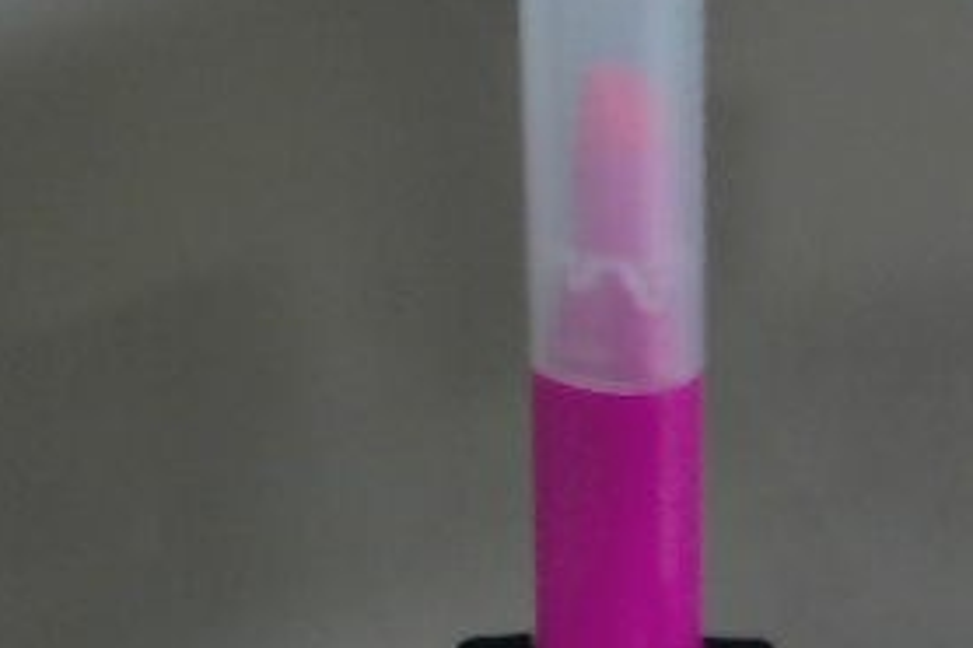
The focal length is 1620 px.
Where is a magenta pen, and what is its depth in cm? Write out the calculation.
Pixel: (607, 26)
Opposite edges: (537, 472), (698, 472)
Apparent size = 698 - 537 = 161 px
Real size ~ 1.4 cm
Distance from the camera = focal length * real size / apparent size = 1620 * 1.4 / 161 = 14.1 cm
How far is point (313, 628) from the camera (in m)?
0.22
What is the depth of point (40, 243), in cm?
21.8
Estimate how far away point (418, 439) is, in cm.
22.0
